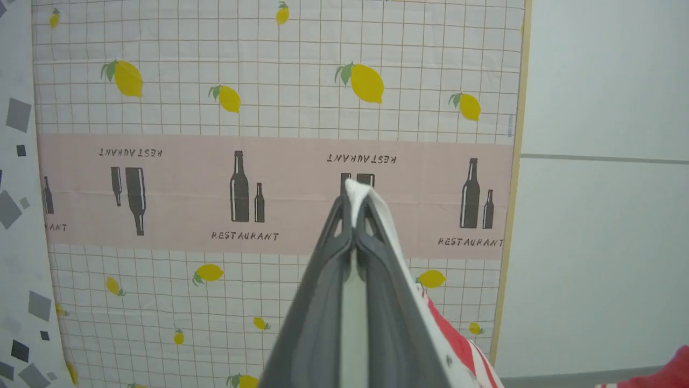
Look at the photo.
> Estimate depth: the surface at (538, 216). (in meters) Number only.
0.855
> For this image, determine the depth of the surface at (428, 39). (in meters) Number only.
0.622
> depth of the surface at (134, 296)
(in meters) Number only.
0.696
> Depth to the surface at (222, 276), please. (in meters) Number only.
0.690
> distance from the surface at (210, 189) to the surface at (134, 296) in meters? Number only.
0.381
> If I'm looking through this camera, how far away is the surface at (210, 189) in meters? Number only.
0.660
